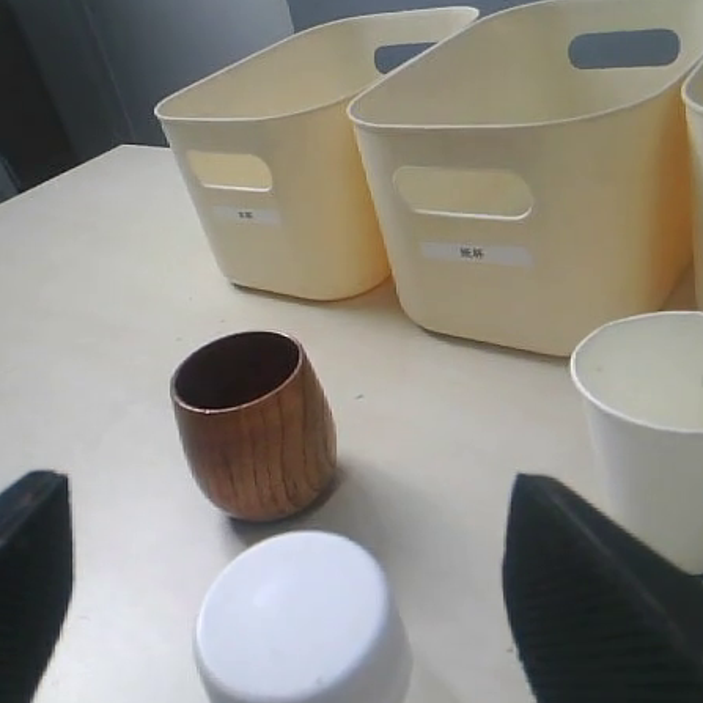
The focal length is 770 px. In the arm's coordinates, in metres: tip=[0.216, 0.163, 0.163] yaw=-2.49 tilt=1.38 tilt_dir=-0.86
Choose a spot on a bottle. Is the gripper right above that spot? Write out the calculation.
Bottle: at (301, 636)
Spot straight below the gripper: (339, 654)
Offset right in the image ≈ -0.007 m
Offset up in the image ≈ 0.005 m
Image right, in the arm's axes = (cos(yaw), sin(yaw)) = (cos(-2.49), sin(-2.49)) = (-0.795, -0.606)
Image up, in the arm's axes = (-sin(yaw), cos(yaw)) = (0.606, -0.795)
Move = offset right * image right + offset up * image up = -0.007 * (-0.795, -0.606) + 0.005 * (0.606, -0.795) = (0.009, 0.000) m
Goal = tip + move = (0.216, 0.163) + (0.009, 0.000) = (0.225, 0.163) m
Length of the move = sqrt(0.009^2 + 0.000^2) = 0.009 m
Lined up (within 0.02 m)? 0.009 < 0.02, so yes
